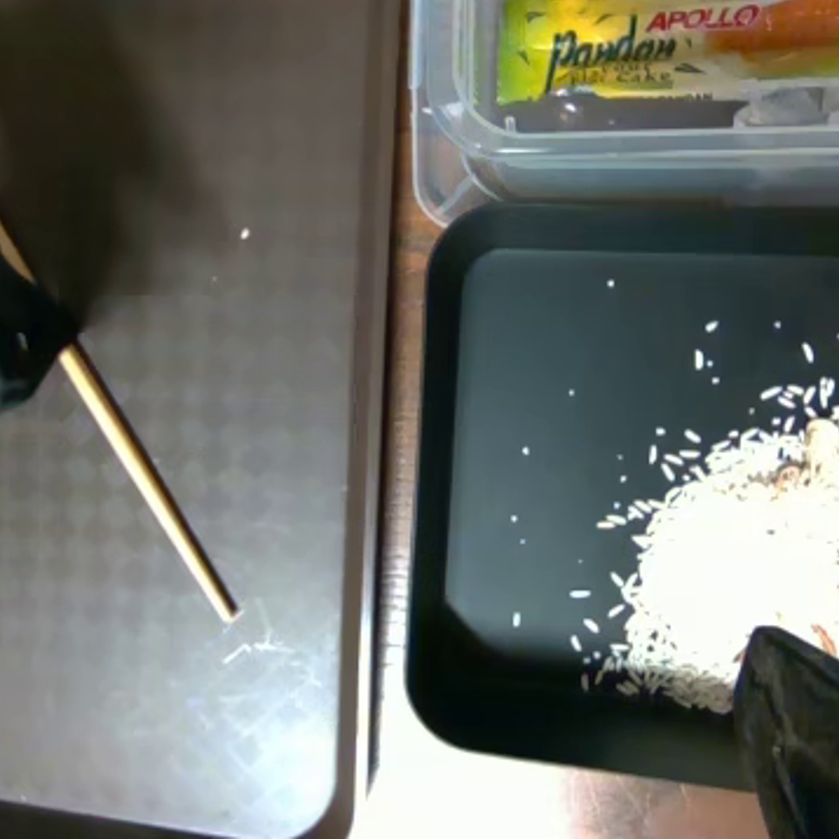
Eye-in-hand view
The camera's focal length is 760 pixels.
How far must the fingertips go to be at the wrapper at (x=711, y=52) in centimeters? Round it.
roughly 24 cm
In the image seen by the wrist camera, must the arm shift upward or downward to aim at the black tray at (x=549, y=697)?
down
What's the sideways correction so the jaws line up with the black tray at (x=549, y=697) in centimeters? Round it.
right by 8 cm
